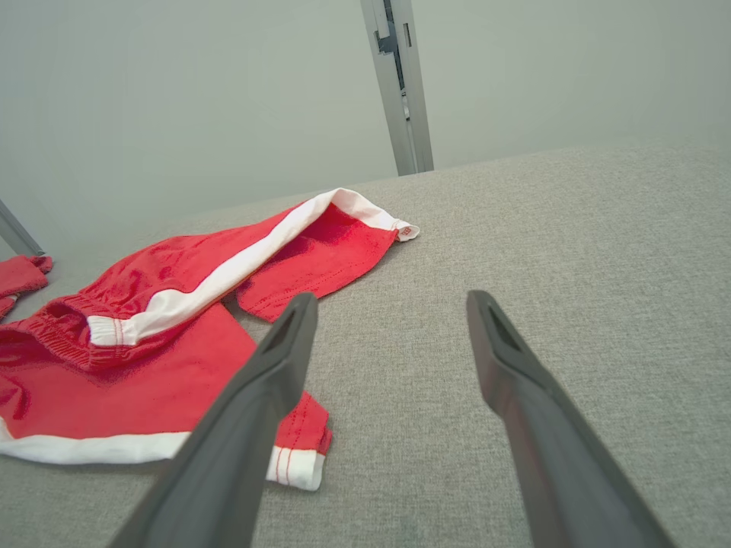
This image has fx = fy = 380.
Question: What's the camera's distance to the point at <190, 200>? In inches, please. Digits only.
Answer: 34.1

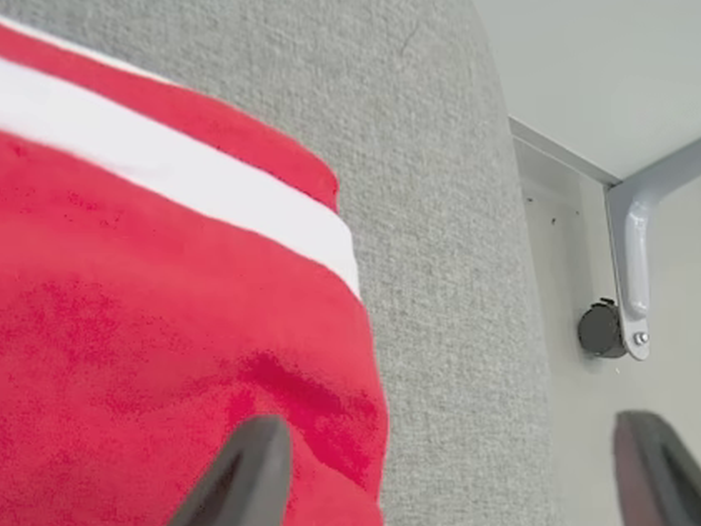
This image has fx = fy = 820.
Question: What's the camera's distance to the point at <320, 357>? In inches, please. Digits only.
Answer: 7.0

